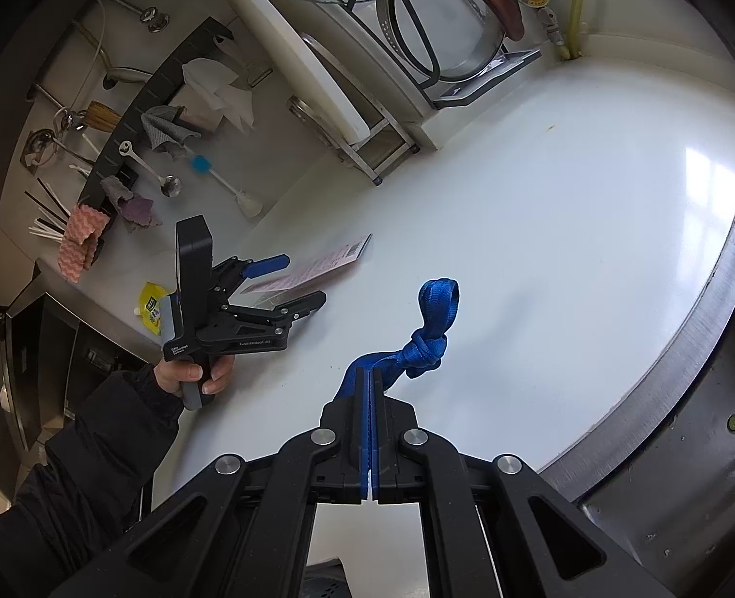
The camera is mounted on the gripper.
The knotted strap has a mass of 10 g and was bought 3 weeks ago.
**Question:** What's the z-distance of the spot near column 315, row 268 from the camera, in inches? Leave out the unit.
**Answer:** 13.6

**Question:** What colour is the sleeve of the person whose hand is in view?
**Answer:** Black

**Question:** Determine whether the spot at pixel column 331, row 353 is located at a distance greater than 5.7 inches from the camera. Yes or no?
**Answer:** Yes

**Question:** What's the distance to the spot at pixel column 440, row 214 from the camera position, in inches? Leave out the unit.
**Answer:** 10.2

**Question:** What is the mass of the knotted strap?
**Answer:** 10 g

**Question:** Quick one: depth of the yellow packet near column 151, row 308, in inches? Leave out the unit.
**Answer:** 23.6

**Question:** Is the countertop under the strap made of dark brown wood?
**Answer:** No, the countertop is white and glossy.

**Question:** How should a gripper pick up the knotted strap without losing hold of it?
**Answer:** Close the jaws firmly around the strap near the knot, then lift it slowly.

